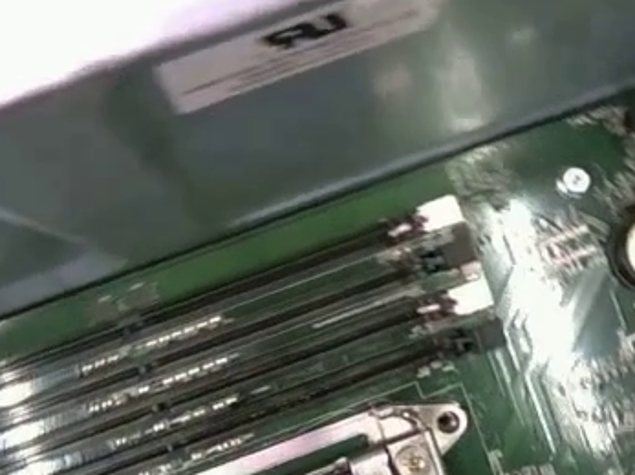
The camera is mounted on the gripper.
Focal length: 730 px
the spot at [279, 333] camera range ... 18 cm
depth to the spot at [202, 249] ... 18 cm
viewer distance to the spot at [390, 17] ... 8 cm
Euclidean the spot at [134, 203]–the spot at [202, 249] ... 6 cm
